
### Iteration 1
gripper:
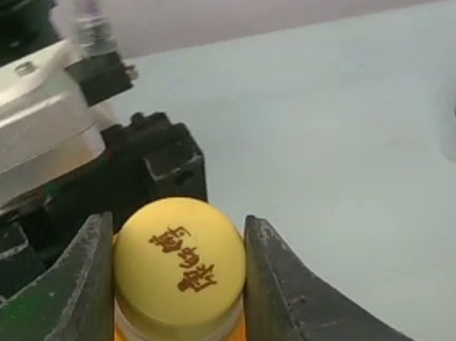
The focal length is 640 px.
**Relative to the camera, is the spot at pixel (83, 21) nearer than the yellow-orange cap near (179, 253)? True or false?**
false

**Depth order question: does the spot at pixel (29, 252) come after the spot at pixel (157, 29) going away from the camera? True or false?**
false

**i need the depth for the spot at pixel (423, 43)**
About 843 millimeters.

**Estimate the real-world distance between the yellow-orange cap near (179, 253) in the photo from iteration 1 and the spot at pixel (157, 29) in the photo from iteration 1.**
About 818 millimeters, straight-line.

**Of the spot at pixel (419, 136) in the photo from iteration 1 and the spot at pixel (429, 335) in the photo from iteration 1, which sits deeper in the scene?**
The spot at pixel (419, 136) in the photo from iteration 1 sits farther back.


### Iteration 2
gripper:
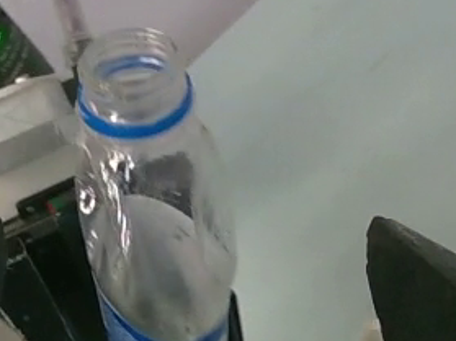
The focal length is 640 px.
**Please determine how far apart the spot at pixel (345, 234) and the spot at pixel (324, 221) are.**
About 28 millimeters apart.

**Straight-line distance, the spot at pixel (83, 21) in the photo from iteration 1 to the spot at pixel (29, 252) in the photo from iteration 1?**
They're about 86 millimeters apart.

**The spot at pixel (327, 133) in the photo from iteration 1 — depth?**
Around 744 millimeters.

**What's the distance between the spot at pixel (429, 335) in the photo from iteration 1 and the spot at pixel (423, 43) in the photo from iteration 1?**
Around 422 millimeters.

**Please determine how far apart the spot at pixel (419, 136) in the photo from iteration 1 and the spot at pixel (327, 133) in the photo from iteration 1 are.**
Estimated: 101 millimeters.

